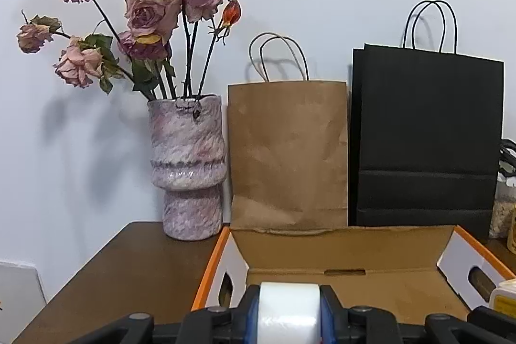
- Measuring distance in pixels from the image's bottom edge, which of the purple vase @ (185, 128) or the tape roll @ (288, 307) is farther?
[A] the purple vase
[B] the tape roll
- A
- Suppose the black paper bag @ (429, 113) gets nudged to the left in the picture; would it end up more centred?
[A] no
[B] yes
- B
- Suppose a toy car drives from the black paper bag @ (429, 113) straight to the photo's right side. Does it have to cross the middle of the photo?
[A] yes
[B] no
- B
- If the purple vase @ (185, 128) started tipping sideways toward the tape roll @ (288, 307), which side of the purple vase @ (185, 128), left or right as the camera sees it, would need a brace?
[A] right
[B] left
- A
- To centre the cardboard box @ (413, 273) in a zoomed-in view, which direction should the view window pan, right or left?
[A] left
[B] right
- B
